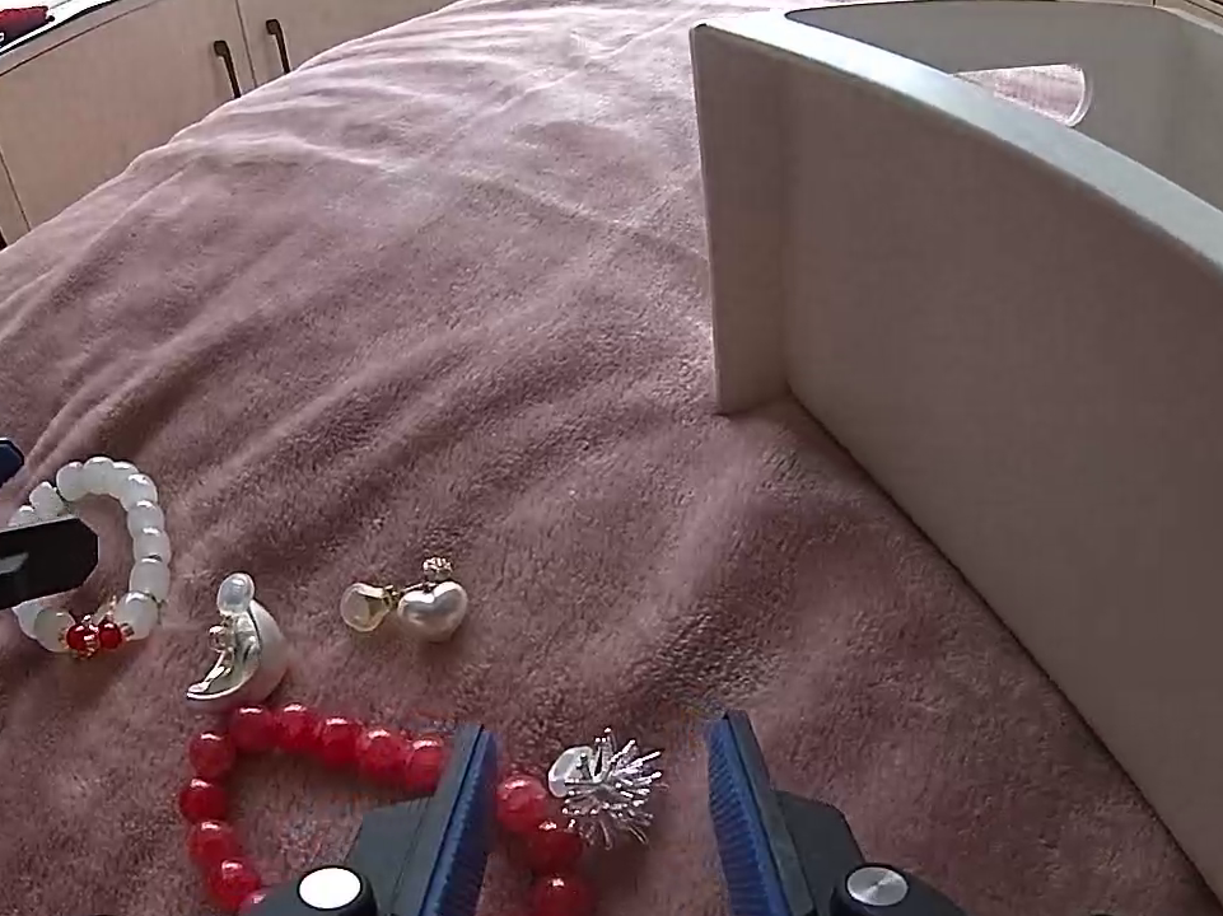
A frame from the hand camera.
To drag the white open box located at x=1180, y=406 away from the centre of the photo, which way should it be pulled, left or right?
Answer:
Right.
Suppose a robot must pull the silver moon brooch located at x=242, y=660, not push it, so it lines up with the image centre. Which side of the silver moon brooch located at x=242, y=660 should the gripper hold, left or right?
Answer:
Right.
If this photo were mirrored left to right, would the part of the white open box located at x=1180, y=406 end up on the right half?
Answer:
No.
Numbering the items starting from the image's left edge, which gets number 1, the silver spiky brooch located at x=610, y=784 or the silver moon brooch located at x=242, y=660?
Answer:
The silver moon brooch.
